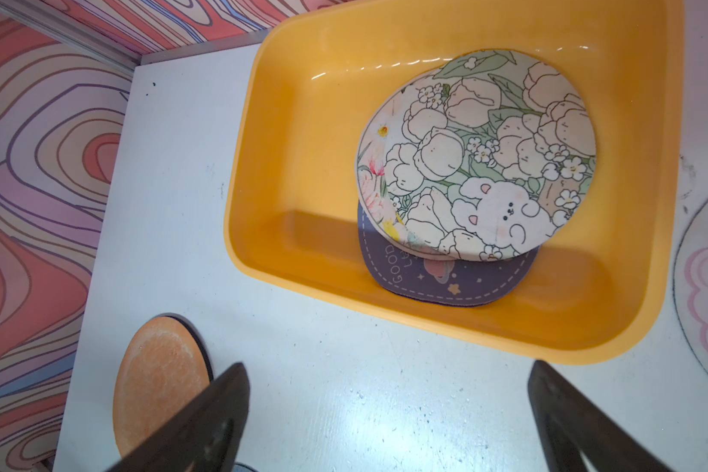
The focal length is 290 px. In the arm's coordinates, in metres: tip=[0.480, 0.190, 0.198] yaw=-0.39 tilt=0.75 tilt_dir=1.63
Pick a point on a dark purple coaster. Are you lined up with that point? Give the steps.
Dark purple coaster: at (438, 282)
Spot straight below the gripper: (457, 327)
Error right in the image ≈ -0.025 m
Error up in the image ≈ 0.027 m
Image right, in the arm's axes = (cos(yaw), sin(yaw)) = (cos(-0.39), sin(-0.39)) = (0.925, -0.380)
Image up, in the arm's axes = (-sin(yaw), cos(yaw)) = (0.380, 0.925)
Move = error right * image right + error up * image up = -0.025 * (0.925, -0.380) + 0.027 * (0.380, 0.925) = (-0.013, 0.034) m
Target = tip + move = (0.480, 0.190) + (-0.013, 0.034) = (0.467, 0.224) m
Length of the move = sqrt((-0.013)^2 + 0.034^2) = 0.036 m
Lined up (within 0.02 m)? 0.036 >= 0.02, so no
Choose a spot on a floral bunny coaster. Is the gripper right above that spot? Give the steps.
Floral bunny coaster: at (479, 153)
Spot straight below the gripper: (457, 327)
Error right in the image ≈ 0.016 m
Error up in the image ≈ 0.130 m
Image right, in the arm's axes = (cos(yaw), sin(yaw)) = (cos(-0.39), sin(-0.39)) = (0.925, -0.380)
Image up, in the arm's axes = (-sin(yaw), cos(yaw)) = (0.380, 0.925)
Move = error right * image right + error up * image up = 0.016 * (0.925, -0.380) + 0.130 * (0.380, 0.925) = (0.064, 0.114) m
Target = tip + move = (0.480, 0.190) + (0.064, 0.114) = (0.544, 0.304) m
Length of the move = sqrt(0.064^2 + 0.114^2) = 0.131 m
Lined up (within 0.02 m)? 0.131 >= 0.02, so no
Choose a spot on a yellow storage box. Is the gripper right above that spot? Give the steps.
Yellow storage box: at (305, 90)
Spot straight below the gripper: (457, 327)
Error right in the image ≈ -0.190 m
Error up in the image ≈ 0.243 m
Image right, in the arm's axes = (cos(yaw), sin(yaw)) = (cos(-0.39), sin(-0.39)) = (0.925, -0.380)
Image up, in the arm's axes = (-sin(yaw), cos(yaw)) = (0.380, 0.925)
Move = error right * image right + error up * image up = -0.190 * (0.925, -0.380) + 0.243 * (0.380, 0.925) = (-0.083, 0.297) m
Target = tip + move = (0.480, 0.190) + (-0.083, 0.297) = (0.397, 0.487) m
Length of the move = sqrt((-0.083)^2 + 0.297^2) = 0.308 m
Lined up (within 0.02 m)? 0.308 >= 0.02, so no
